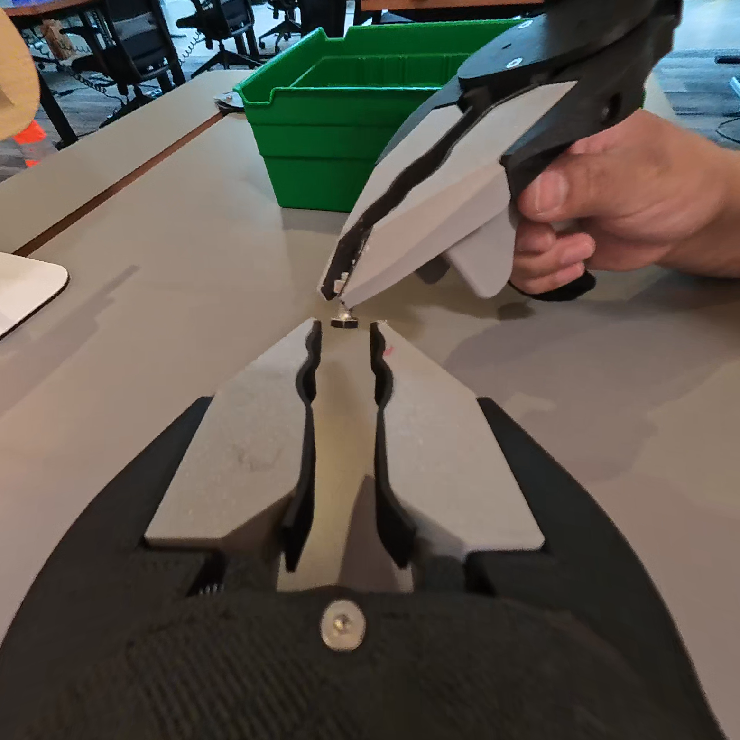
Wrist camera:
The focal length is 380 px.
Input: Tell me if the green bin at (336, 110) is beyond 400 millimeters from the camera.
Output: No.
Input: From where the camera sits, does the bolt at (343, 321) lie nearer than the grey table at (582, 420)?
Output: Yes.
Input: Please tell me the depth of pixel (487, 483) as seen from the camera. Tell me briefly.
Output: Pixel (487, 483) has a depth from the camera of 76 millimeters.
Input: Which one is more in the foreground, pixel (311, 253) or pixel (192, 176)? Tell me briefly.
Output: For pixel (311, 253) versus pixel (192, 176), closer to the camera is pixel (311, 253).
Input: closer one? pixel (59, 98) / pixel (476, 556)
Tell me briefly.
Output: Pixel (59, 98) and pixel (476, 556) differ in depth, and the closer of them is pixel (476, 556).
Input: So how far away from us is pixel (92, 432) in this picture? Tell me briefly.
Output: The z-distance from the camera to pixel (92, 432) is 213 millimeters.
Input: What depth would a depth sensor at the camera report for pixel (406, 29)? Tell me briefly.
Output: Pixel (406, 29) appears at a camera distance of 391 millimeters.
